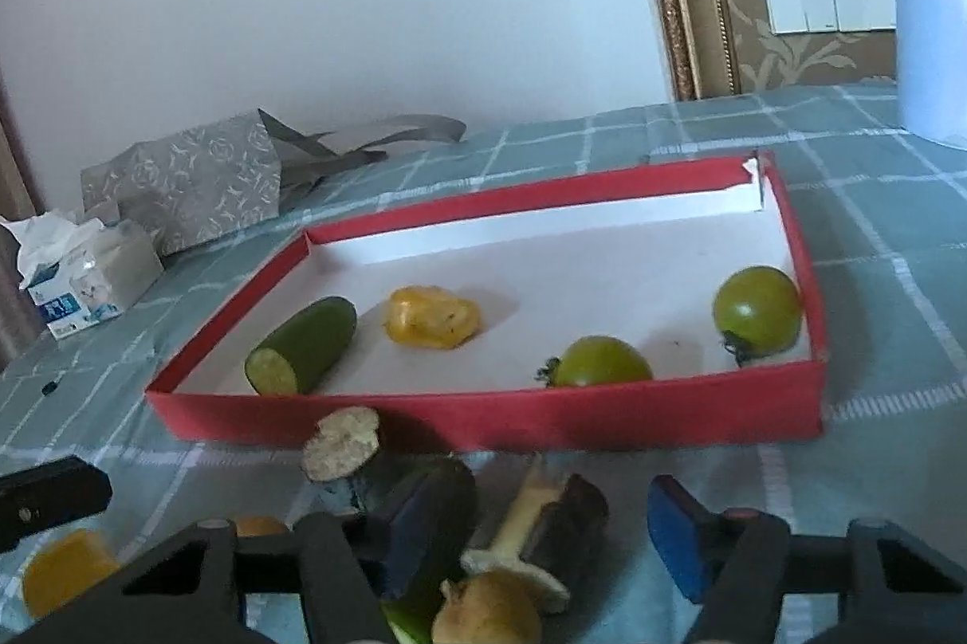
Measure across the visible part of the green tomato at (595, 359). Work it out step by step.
Real span ≈ 3.4 cm
Opposite edges: (546, 364), (643, 356)
Apparent span = √((643 − 546)² + (364 − 356)²) = 97 px
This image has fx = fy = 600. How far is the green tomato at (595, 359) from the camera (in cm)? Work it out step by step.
Depth = focal length × real span ÷ apparent span = 600 × 3.4 ÷ 97 = 21.0 cm
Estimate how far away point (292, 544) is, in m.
0.084
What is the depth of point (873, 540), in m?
0.078
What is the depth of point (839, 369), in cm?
21.5
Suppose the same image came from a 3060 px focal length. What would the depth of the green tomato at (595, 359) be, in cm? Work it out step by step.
Depth = focal length × real span ÷ apparent span = 3060 × 3.4 ÷ 97 = 107.3 cm
